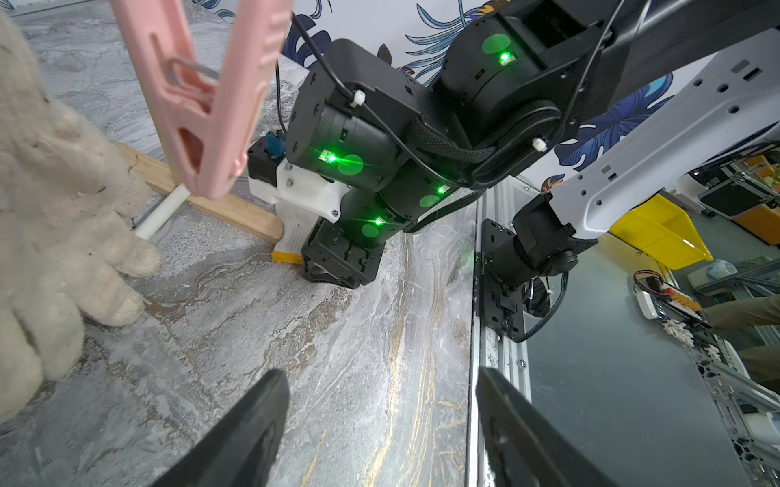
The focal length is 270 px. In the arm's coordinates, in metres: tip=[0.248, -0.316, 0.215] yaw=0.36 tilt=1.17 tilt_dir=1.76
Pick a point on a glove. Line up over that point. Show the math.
Glove: at (82, 246)
Where the gripper would land: (299, 429)
Error right in the image ~ -0.172 m
Error up in the image ~ 0.086 m
Image right, in the arm's axes = (cos(yaw), sin(yaw)) = (cos(0.36), sin(0.36)) = (0.936, 0.352)
Image up, in the arm's axes = (-sin(yaw), cos(yaw)) = (-0.352, 0.936)
Move = error right * image right + error up * image up = -0.172 * (0.936, 0.352) + 0.086 * (-0.352, 0.936) = (-0.191, 0.020) m
Goal = tip + move = (0.248, -0.316) + (-0.191, 0.020) = (0.057, -0.296) m
Length of the move = sqrt((-0.191)**2 + 0.020**2) = 0.192 m
Lined up already (within 0.02 m)? 0.192 >= 0.02, so no
